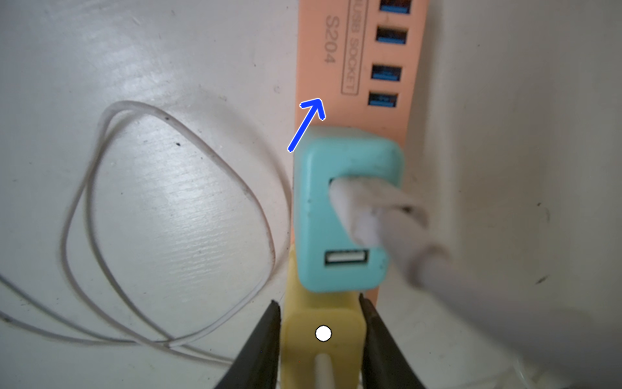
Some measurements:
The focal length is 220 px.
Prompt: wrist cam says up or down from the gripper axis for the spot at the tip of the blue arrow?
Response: up

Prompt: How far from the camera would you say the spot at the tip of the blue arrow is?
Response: about 3.6 inches

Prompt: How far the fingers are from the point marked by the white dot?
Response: about 1.0 inches

